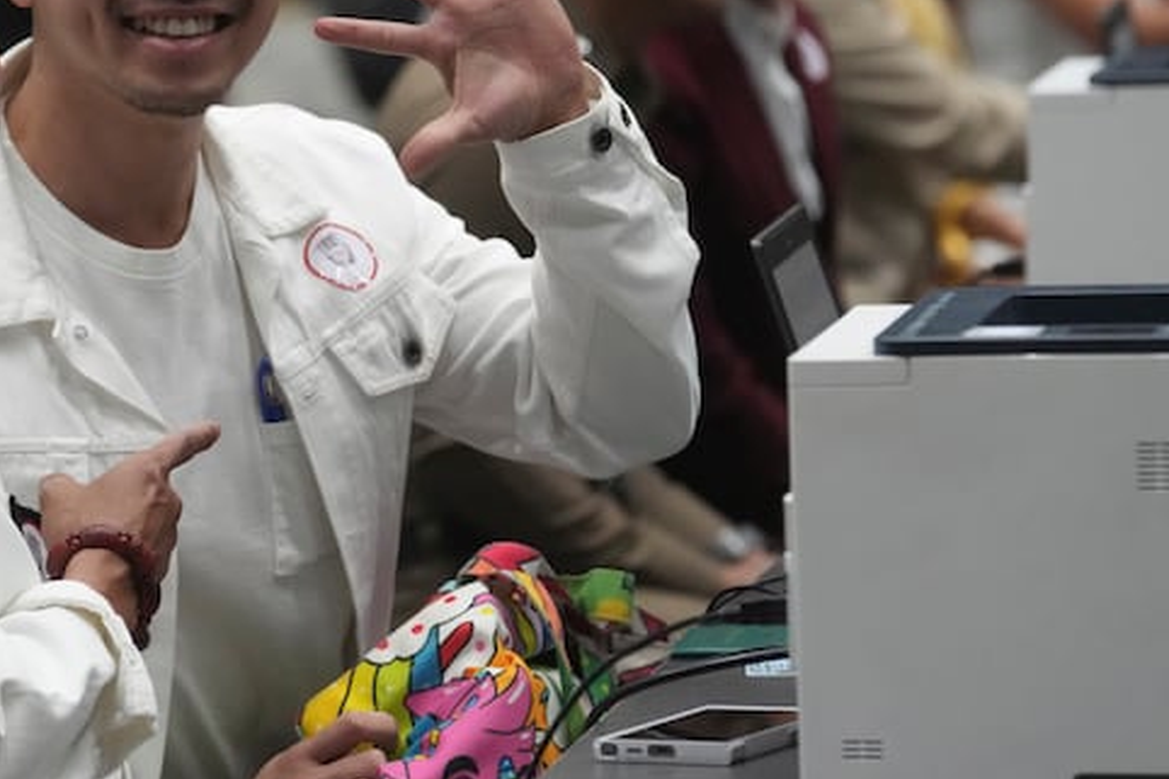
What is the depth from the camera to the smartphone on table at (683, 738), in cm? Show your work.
Opposite edges: (596, 738), (796, 737)
True size across the line of sight: about 15.4 cm
Size in the image = sqrt((796 - 596)^2 + (738 - 737)^2) = 200 px
Focal length: about 6450 px
Distance = focal length * true size / size in the image = 6450 * 15.4 / 200 = 496.6 cm
